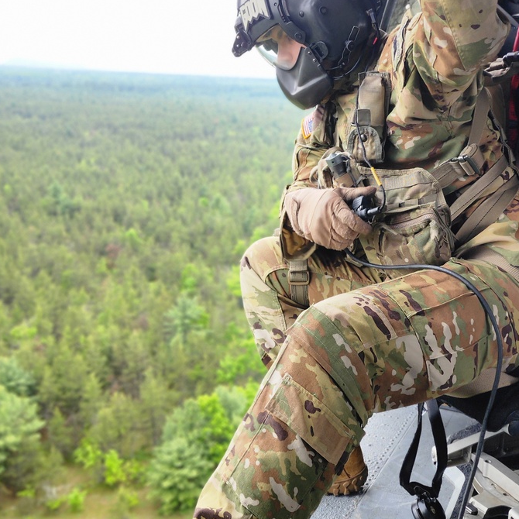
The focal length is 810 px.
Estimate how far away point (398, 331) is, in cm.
114.9
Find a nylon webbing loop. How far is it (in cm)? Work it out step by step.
Pixel: (414, 455)
Opposite edges: (417, 496), (435, 400)
Apparent size = √((435 − 417)² + (496 − 400)²) = 98 px
Actual size ≈ 17.2 cm
Distance = focal length × actual size ÷ apparent size = 810 × 17.2 ÷ 98 = 142.2 cm
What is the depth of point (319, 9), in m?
1.445
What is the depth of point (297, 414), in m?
1.079
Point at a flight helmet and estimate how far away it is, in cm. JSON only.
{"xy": [311, 16], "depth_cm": 144.6}
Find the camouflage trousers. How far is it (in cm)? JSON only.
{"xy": [315, 418], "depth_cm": 108.1}
